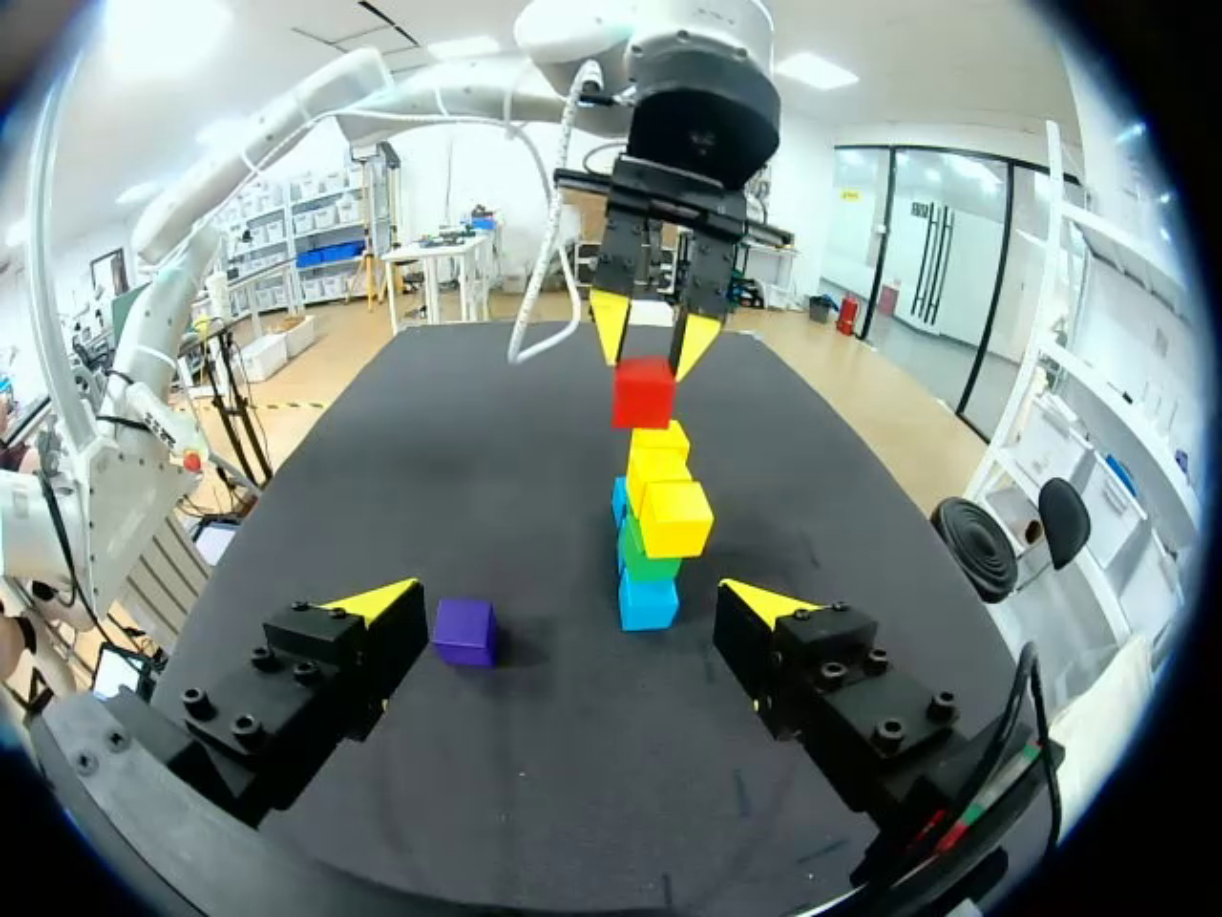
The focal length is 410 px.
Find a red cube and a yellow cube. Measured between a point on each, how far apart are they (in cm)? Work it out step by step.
Red cube: at (642, 377), depth ≈ 20.2 cm
Yellow cube: at (676, 516), depth ≈ 19.3 cm
Gap across the image ≈ 7.1 cm
Depth gap = 20.2 - 19.3 = 0.9 cm
Total distance = sqrt(gap across the image^2 + depth gap^2) = sqrt(7.1^2 + 0.9^2) = 7.2 cm
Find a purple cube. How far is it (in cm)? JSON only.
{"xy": [464, 635], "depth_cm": 19.1}
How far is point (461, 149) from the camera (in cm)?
318.7
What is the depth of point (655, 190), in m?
0.18
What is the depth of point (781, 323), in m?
3.63
